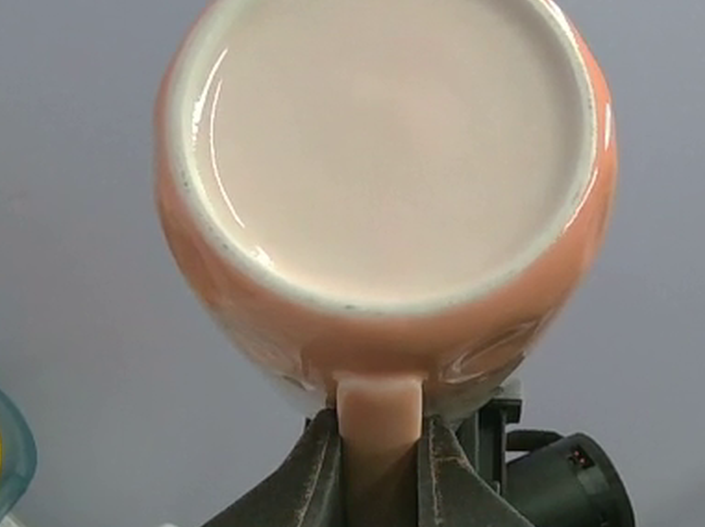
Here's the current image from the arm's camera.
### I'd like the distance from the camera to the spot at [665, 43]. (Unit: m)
About 0.625 m from the camera.

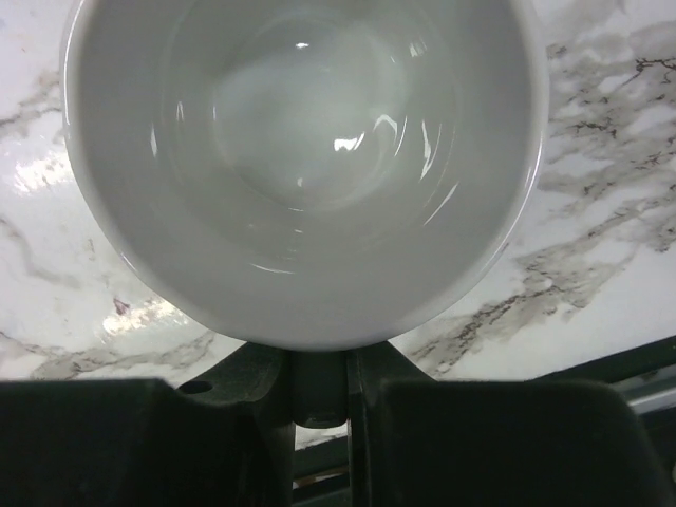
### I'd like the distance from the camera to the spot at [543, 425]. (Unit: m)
About 0.031 m from the camera.

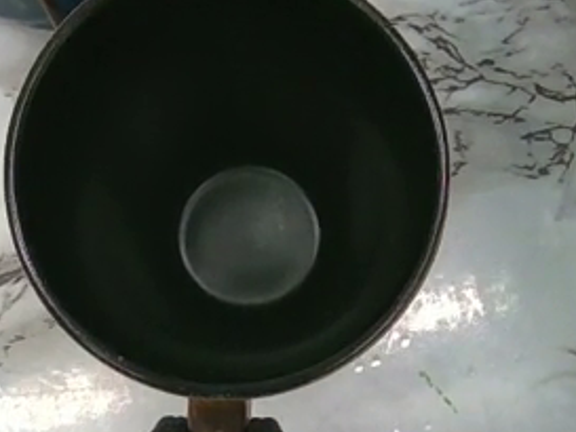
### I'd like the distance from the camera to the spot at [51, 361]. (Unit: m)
About 0.204 m from the camera.

